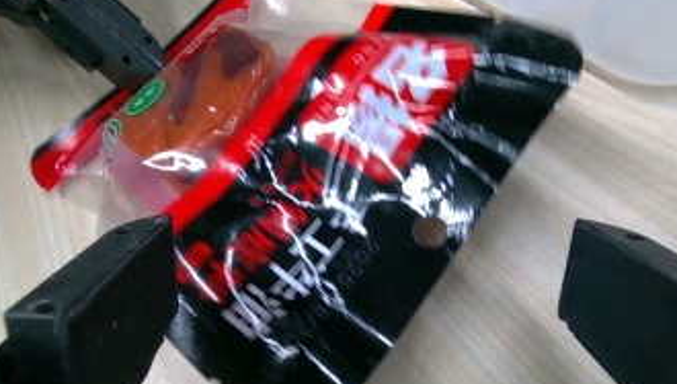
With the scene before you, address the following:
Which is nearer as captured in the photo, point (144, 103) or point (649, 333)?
point (649, 333)

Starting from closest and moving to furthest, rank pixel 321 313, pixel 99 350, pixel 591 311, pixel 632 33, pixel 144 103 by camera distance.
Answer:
pixel 99 350
pixel 591 311
pixel 321 313
pixel 632 33
pixel 144 103

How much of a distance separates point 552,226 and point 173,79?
12.9cm

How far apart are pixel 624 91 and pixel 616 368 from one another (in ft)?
0.325

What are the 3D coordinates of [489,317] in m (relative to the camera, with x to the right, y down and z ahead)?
(0.039, 0.033, 0.117)

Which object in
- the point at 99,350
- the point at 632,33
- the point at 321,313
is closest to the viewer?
the point at 99,350

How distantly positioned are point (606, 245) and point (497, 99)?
0.050m

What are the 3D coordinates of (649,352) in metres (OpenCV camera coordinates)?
(0.049, 0.025, 0.072)

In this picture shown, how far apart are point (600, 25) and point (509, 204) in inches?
2.27

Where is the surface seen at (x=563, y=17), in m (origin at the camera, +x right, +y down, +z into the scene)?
(0.069, -0.054, 0.141)

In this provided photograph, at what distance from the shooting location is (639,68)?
136 mm

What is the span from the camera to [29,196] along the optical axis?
0.169m

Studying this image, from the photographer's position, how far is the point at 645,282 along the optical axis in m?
0.072

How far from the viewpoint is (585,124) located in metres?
0.140

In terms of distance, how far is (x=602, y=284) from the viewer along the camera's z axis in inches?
3.22

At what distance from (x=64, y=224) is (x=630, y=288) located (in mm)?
171

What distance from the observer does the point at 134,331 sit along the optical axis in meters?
0.070

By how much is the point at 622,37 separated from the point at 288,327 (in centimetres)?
12.3

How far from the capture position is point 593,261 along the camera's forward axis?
0.084m

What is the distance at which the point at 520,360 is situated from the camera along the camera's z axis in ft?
0.364

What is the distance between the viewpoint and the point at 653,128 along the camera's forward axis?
13.5 centimetres

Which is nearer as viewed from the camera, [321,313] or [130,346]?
[130,346]

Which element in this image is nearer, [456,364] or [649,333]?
[649,333]
